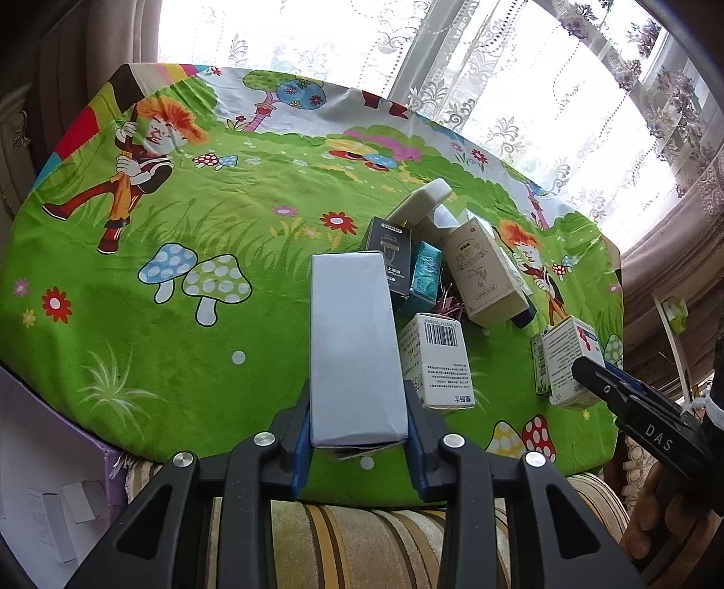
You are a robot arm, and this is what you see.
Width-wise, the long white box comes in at 3.4 cm.
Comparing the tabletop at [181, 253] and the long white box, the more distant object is the tabletop.
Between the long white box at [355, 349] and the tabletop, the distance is 19.0 cm.
